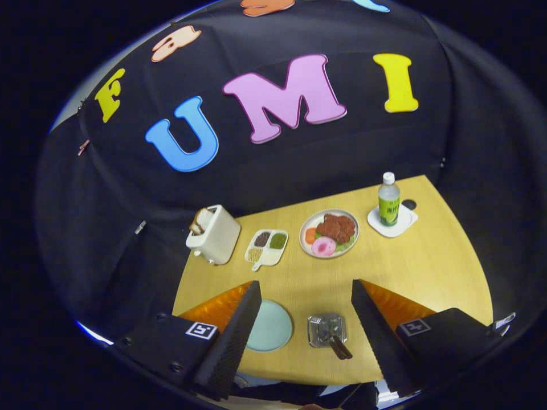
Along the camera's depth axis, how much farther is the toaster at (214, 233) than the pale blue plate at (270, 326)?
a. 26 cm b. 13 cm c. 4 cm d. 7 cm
a
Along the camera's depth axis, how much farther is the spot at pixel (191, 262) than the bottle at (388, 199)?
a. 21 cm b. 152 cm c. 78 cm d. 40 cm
d
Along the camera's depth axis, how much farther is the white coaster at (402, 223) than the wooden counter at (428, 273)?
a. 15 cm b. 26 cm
a
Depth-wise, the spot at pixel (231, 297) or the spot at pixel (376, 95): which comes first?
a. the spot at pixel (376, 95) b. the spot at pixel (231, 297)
b
